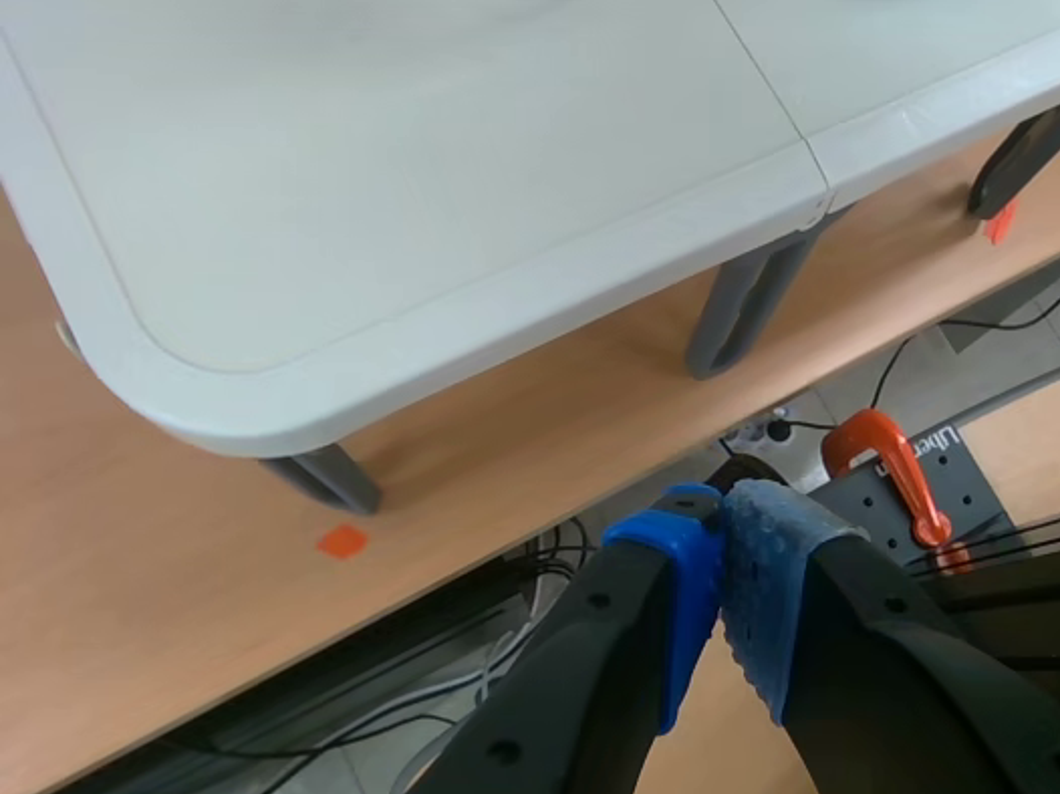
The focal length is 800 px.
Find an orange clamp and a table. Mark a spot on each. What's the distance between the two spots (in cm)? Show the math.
Orange clamp: at (887, 458), depth ≈ 50.0 cm
Table: at (404, 156), depth ≈ 29.6 cm
Gap across the image ≈ 26.4 cm
Depth gap = 50.0 − 29.6 = 20.4 cm
Straight-line distance = √(gap across the image² + depth gap²) = √(26.4² + 20.4²) = 33.4 cm
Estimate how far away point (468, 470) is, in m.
0.50
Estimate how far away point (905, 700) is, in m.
0.08
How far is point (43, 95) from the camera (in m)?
0.28
